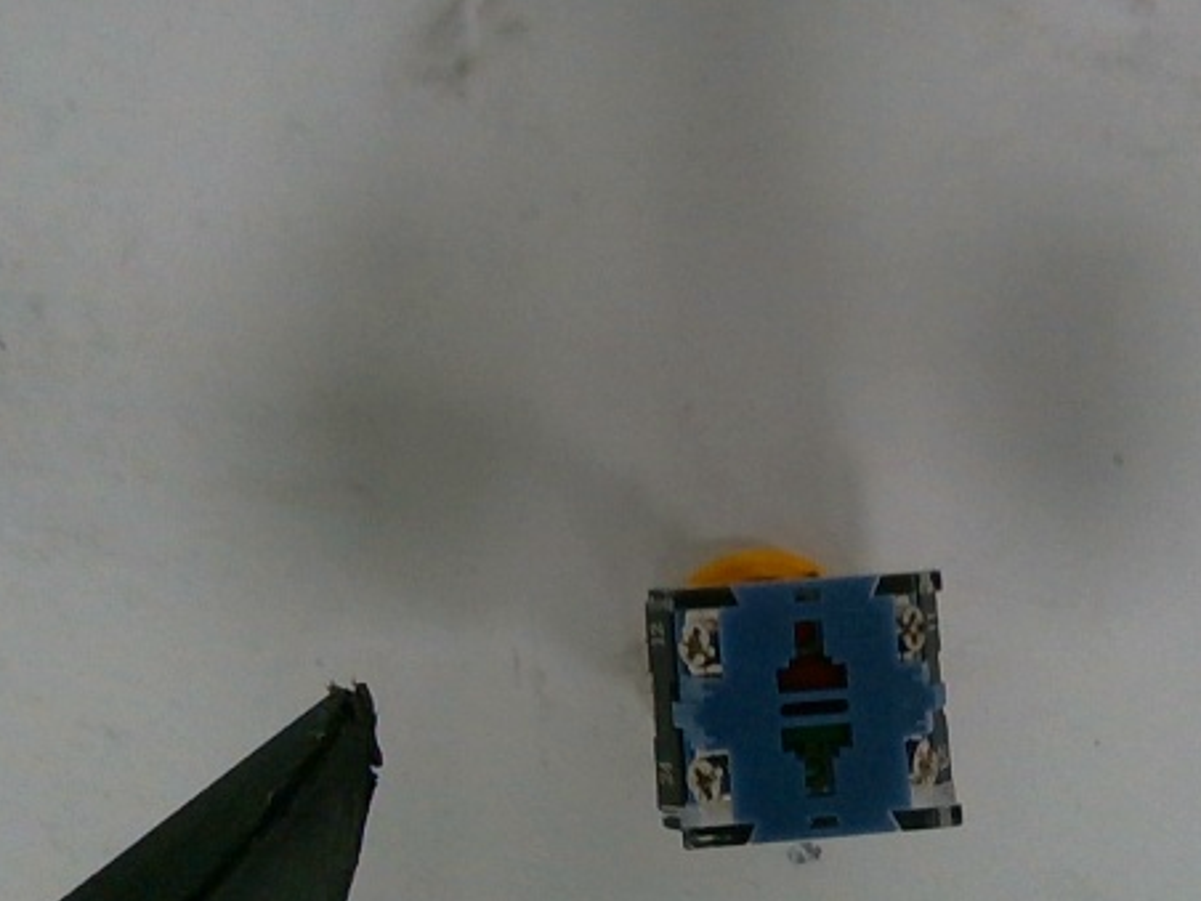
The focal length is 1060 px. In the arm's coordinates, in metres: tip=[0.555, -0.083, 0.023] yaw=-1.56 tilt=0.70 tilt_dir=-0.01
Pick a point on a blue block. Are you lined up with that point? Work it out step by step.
Blue block: at (803, 708)
Going straight down, the gripper lands at: (768, 692)
Error right in the picture ≈ 0.004 m
Error up in the picture ≈ -0.002 m
Picture right, in the arm's axes = (cos(yaw), sin(yaw)) = (cos(-1.56), sin(-1.56)) = (0.011, -1.000)
Picture up, in the arm's axes = (-sin(yaw), cos(yaw)) = (1.000, 0.011)
Move = error right × picture right + error up × picture up = 0.004 × (0.011, -1.000) + (-0.002) × (1.000, 0.011) = (-0.002, -0.004) m
Goal = tip + move = (0.555, -0.083) + (-0.002, -0.004) = (0.553, -0.087) m
Distance to move = √((-0.002)² + (-0.004)²) = 0.004 m
Lined up (within 0.02 m)? 0.004 < 0.02, so yes
